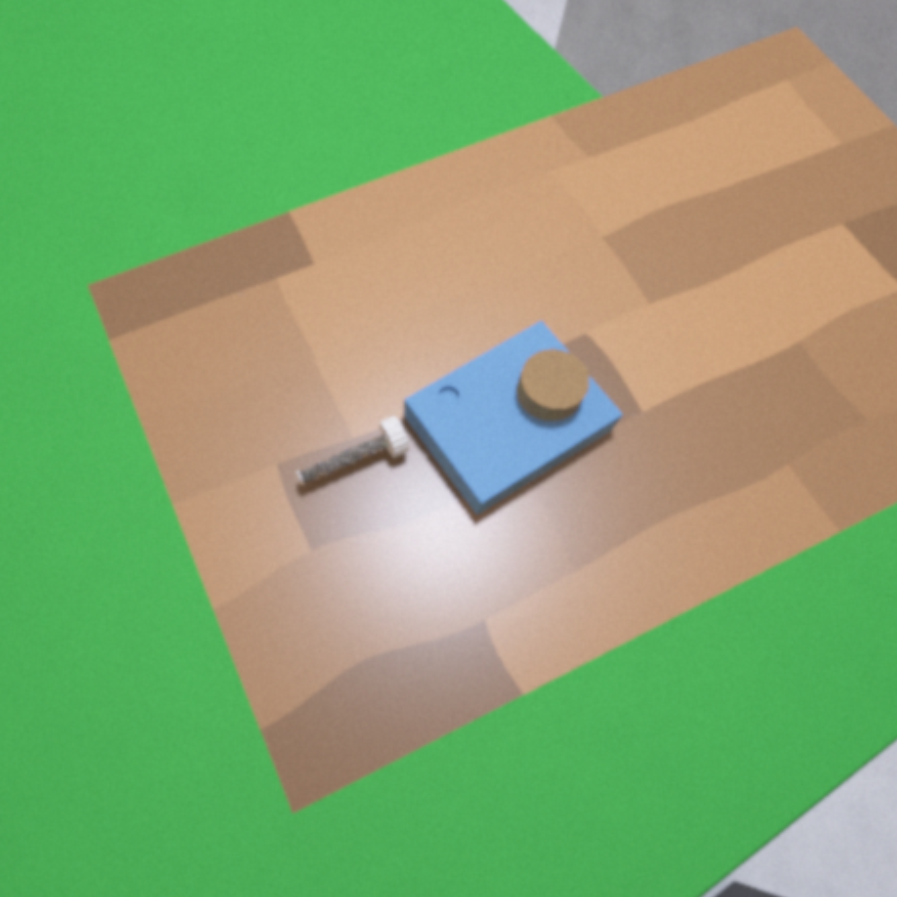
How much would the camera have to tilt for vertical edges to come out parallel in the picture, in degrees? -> 65
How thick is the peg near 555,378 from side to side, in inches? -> 1.3
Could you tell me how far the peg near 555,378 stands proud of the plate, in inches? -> 0.5
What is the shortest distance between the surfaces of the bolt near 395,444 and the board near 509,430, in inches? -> 0.3
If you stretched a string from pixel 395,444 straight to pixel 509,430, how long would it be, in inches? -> 2.2
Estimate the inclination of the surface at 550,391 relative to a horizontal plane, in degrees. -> 0
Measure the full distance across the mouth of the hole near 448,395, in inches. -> 0.4
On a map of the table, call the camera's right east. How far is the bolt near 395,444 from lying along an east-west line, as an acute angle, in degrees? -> 28
